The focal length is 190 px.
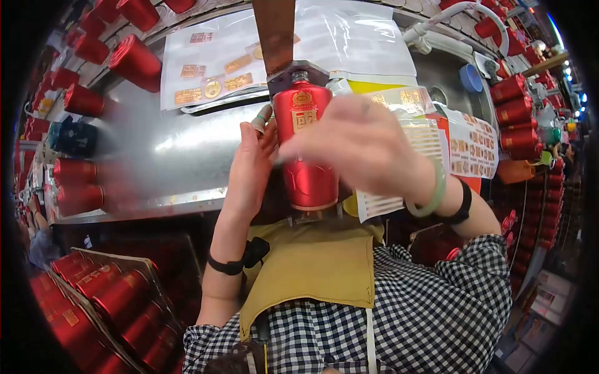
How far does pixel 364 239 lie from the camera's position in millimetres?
298

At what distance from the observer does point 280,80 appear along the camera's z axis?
0.262 m

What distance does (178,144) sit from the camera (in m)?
0.342

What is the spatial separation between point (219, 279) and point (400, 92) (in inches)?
20.75

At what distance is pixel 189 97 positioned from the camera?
0.328 m

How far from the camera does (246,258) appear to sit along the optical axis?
305 millimetres

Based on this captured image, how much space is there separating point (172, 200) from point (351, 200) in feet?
1.240

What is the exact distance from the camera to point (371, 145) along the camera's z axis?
0.445 ft

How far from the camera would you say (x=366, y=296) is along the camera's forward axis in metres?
0.183

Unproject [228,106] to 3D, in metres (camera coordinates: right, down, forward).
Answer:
(-0.152, -0.147, 0.336)

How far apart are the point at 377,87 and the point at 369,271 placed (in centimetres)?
35.8

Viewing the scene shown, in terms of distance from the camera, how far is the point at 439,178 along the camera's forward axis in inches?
6.98

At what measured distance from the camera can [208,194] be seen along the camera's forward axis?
1.137ft

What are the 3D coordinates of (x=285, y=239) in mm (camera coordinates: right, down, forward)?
(-38, 111, 354)

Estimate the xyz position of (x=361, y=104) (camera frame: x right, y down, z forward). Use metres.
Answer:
(0.046, -0.063, 0.146)
